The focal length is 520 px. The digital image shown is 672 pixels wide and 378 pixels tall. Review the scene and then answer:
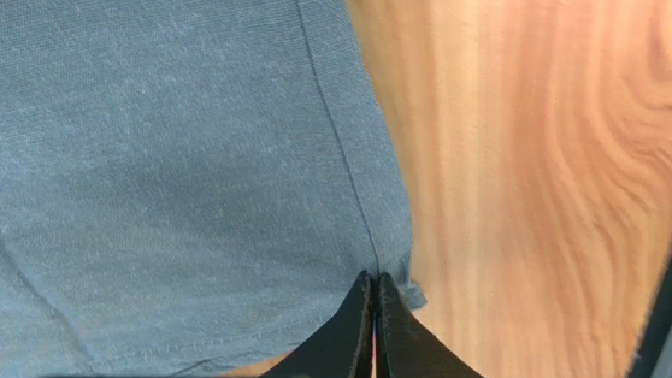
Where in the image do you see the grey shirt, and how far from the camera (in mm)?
(98, 142), 125 mm

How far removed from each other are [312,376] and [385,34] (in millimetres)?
67

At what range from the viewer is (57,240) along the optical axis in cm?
14.4

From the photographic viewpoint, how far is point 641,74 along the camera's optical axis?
0.11 m

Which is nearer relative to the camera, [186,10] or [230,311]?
[186,10]

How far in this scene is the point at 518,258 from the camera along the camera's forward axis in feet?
0.47

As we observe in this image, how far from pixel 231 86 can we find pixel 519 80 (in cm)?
6.2

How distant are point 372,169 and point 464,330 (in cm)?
7.3

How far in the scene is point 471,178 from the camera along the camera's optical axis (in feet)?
0.42

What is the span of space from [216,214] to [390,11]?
6.7 centimetres

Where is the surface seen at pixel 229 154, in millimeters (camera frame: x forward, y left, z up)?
(125, 25, 8)

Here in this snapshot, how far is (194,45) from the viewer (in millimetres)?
110

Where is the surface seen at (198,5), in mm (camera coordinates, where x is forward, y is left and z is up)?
(105, 26, 35)

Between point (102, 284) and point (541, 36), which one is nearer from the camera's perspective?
point (541, 36)

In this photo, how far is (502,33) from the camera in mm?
104

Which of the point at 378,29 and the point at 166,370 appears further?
the point at 166,370

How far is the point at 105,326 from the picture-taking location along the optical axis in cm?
16.8

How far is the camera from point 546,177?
12.6 centimetres
